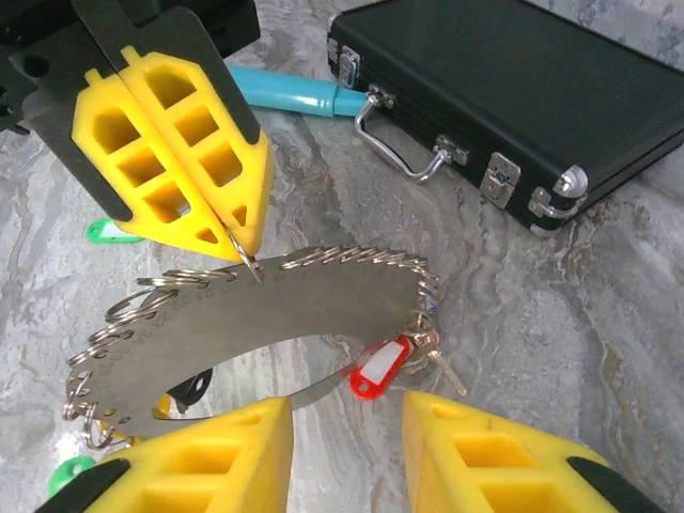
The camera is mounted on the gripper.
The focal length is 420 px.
| dist the surface at 193,335 to the surface at 399,45 (centimetres) | 33.8 |
| lens-to-surface at 387,176 distance (centimetres) | 36.6 |
| point-to-point distance the surface at 361,126–the surface at 459,188 (centimetres) | 10.9 |
| depth to the surface at 459,188 (centimetres) | 35.9 |
